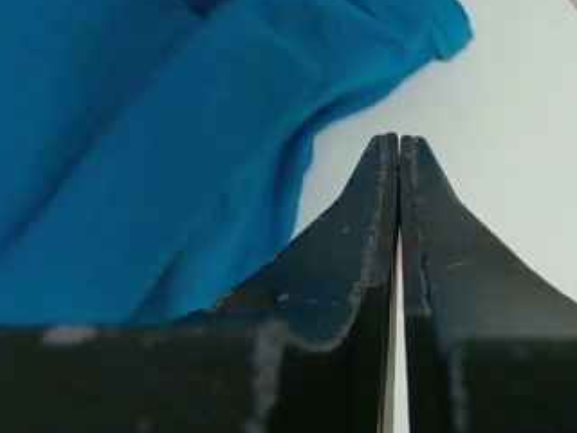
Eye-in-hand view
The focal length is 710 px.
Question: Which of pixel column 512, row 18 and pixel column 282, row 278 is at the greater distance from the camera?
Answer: pixel column 512, row 18

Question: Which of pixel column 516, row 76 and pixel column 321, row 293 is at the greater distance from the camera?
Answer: pixel column 516, row 76

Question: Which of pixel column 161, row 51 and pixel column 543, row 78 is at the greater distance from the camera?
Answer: pixel column 543, row 78

